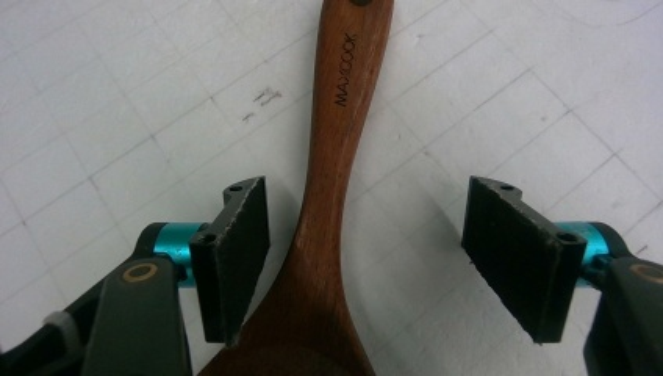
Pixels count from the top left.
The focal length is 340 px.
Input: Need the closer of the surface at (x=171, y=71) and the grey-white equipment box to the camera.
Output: This image doesn't seem to have a grey-white equipment box in it.
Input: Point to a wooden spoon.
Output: (x=333, y=195)
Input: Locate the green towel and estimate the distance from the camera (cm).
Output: No green towel in view, so I can't say.
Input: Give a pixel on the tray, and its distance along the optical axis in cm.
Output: I can't find the tray in this picture.
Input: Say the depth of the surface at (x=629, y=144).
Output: The depth is 11.1 cm.
